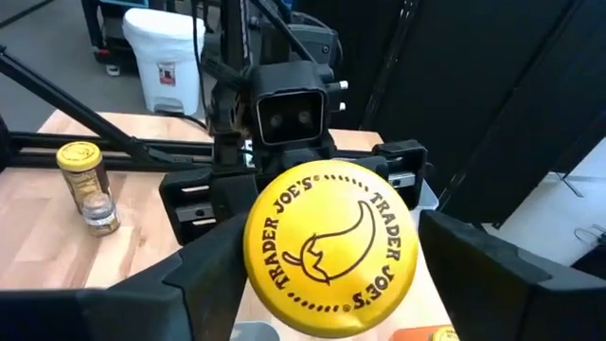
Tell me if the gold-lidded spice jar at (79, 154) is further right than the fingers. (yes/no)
No.
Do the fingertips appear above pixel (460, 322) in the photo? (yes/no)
Yes.
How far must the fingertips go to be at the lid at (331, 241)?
About 0.028 meters.
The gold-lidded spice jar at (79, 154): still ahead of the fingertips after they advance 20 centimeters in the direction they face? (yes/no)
Yes.
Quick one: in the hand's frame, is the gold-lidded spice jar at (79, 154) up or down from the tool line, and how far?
0.067 meters down.
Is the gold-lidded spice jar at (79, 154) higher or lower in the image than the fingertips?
Higher.
